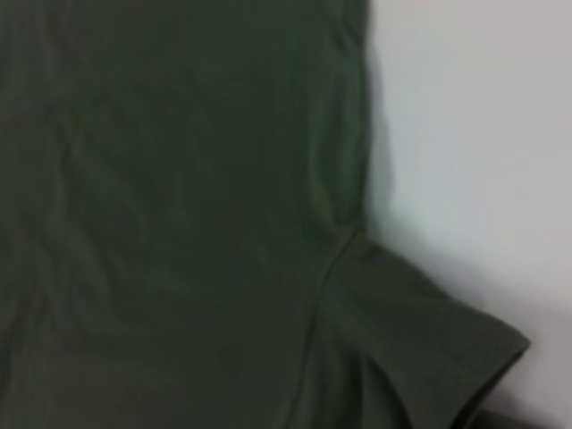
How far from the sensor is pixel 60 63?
482mm

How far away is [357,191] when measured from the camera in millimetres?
304

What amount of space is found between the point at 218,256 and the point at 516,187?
17.3cm

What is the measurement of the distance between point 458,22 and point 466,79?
3.8 cm

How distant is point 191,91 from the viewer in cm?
39.3

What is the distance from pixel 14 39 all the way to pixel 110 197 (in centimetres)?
25.0

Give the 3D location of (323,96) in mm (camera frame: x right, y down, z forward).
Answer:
(20, -75, 334)

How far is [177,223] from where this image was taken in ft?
1.18

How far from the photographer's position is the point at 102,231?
38.9 cm

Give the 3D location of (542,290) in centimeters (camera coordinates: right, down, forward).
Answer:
(11.3, 3.3, 24.6)

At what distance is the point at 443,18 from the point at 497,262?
0.15m

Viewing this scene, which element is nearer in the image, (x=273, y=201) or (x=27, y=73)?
(x=273, y=201)

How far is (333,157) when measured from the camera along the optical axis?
0.32m

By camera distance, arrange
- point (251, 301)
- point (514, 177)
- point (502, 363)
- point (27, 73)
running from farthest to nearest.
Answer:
point (27, 73) > point (251, 301) > point (514, 177) > point (502, 363)

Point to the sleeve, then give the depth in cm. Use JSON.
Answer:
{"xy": [420, 357], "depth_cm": 25.1}

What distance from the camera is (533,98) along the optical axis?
0.905 ft

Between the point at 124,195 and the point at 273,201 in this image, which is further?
the point at 124,195

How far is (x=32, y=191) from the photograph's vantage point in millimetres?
441
